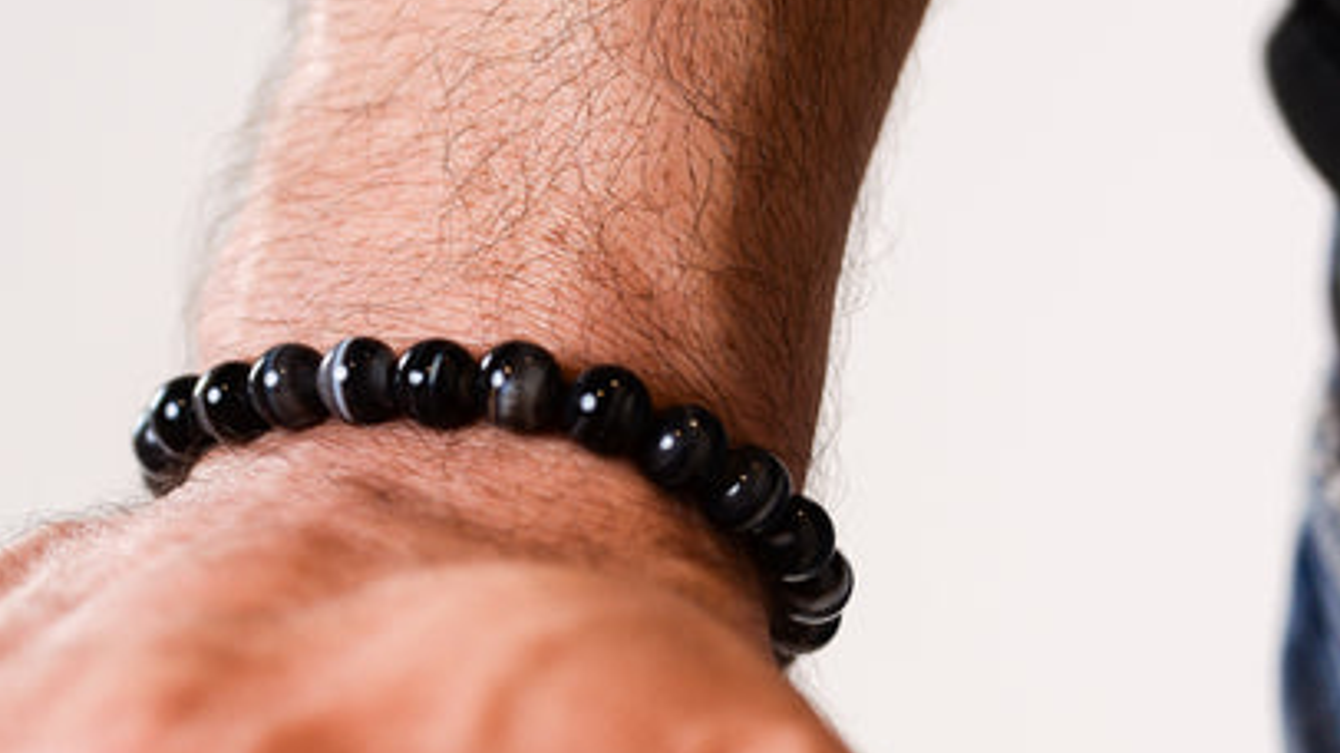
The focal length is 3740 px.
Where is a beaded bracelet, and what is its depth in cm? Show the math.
Position in the image: (523, 411)
Endpoints: (166, 384), (833, 530)
Apparent size = √((833 − 166)² + (530 − 384)²) = 683 px
Real size ≈ 7.0 cm
Depth = focal length × real size ÷ apparent size = 3740 × 7.0 ÷ 683 = 38.3 cm
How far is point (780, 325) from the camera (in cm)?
41.4
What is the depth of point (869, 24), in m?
0.432
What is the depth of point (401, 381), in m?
0.382
